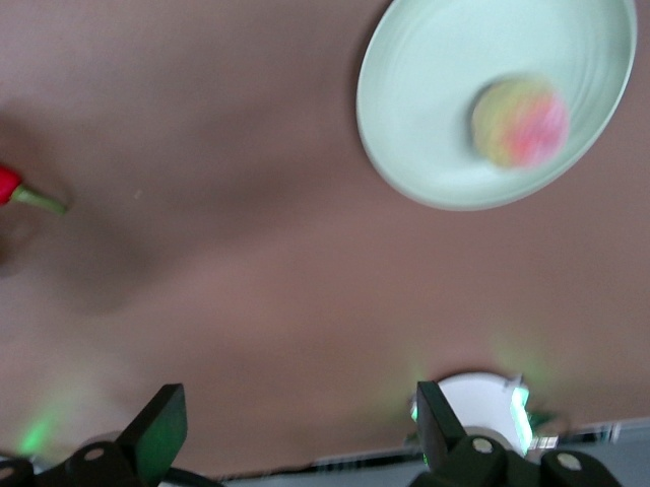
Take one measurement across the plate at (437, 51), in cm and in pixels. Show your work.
Real size ≈ 22.5 cm
Opposite edges: (356, 105), (616, 105)
Apparent size = 616 − 356 = 260 px
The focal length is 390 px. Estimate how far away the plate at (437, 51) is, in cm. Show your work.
Distance from the camera = focal length × real size ÷ apparent size = 390 × 22.5 ÷ 260 = 33.8 cm
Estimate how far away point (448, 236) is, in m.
0.46
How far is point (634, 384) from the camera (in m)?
0.63
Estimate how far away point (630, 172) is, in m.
0.40
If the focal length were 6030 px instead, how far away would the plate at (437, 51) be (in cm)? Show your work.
Distance from the camera = focal length × real size ÷ apparent size = 6030 × 22.5 ÷ 260 = 521.8 cm
